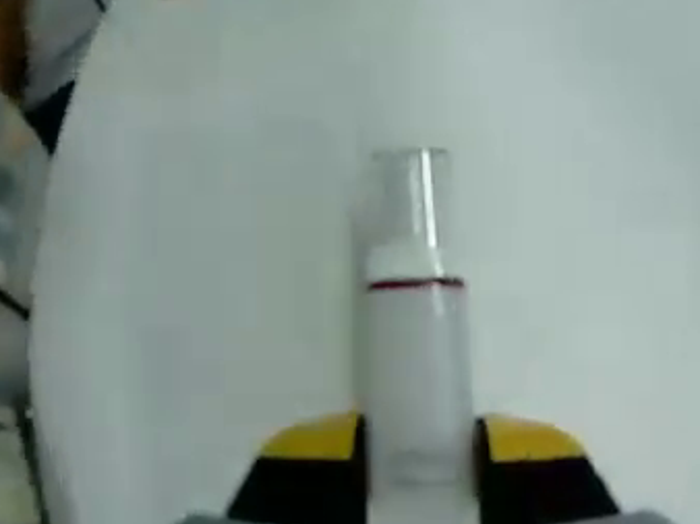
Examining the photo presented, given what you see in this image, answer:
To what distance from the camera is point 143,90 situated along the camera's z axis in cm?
21.7

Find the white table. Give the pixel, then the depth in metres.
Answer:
(672, 104), 0.143 metres

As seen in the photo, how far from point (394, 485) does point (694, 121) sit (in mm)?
186

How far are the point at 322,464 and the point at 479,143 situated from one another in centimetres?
12.8

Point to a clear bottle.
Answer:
[417,332]

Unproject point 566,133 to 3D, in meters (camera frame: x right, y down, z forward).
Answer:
(0.085, -0.051, 0.151)

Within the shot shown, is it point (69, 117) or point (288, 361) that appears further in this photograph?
point (69, 117)

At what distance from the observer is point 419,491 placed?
9.4 centimetres

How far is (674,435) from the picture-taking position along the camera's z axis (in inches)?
4.32

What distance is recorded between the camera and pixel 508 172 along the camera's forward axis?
0.152 meters

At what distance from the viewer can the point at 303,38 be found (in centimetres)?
19.8

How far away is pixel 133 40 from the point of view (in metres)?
0.239

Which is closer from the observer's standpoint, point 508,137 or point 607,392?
point 607,392

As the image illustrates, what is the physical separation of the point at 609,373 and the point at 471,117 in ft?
0.368

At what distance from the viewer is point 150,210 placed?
7.37 inches

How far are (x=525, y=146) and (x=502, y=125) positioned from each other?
13mm

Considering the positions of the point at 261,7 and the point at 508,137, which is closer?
the point at 508,137

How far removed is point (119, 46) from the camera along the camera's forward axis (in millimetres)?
242

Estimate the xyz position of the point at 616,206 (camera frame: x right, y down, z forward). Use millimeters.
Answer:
(98, -20, 138)
